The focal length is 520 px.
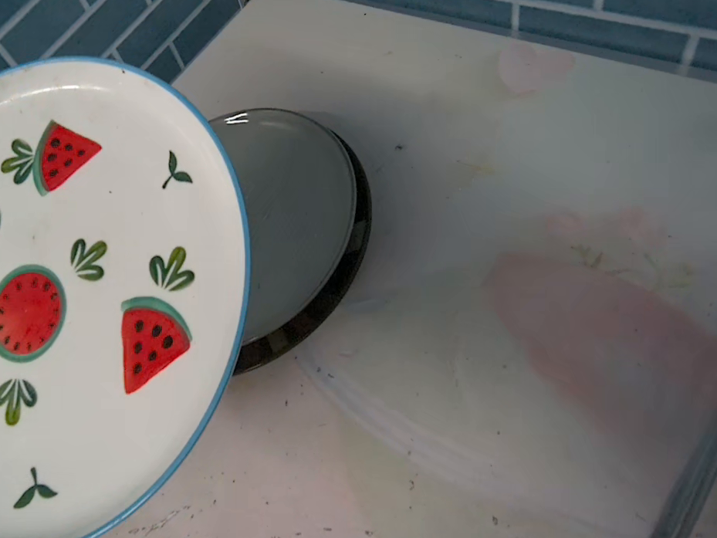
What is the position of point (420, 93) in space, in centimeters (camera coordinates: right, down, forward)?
(4.4, -13.4, 45.2)

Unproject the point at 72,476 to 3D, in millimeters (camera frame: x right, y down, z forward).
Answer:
(-104, 72, 171)

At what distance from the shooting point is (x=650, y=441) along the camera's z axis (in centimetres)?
30.1

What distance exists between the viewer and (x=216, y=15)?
0.618m

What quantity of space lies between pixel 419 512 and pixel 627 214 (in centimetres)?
21.1

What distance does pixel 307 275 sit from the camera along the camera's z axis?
1.134 ft

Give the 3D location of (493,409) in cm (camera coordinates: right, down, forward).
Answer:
(7.1, 7.4, 31.9)

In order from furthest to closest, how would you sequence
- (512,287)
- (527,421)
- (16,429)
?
(512,287) → (527,421) → (16,429)

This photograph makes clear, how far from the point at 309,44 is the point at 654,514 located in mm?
434

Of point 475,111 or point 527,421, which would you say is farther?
point 475,111

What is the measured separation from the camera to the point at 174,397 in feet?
0.577

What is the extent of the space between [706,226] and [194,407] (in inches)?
12.40

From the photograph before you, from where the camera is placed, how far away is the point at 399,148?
0.428m

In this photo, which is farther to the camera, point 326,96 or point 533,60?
point 326,96

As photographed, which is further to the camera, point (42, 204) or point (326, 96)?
point (326, 96)

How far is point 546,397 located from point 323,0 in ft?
1.381

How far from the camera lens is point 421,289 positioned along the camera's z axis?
0.364 metres

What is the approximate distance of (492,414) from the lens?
31.8 centimetres

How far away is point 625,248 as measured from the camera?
0.355m

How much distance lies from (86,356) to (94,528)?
0.058 meters

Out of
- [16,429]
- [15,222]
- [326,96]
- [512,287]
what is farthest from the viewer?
[326,96]

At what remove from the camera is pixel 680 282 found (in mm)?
340

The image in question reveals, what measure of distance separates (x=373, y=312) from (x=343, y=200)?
75mm
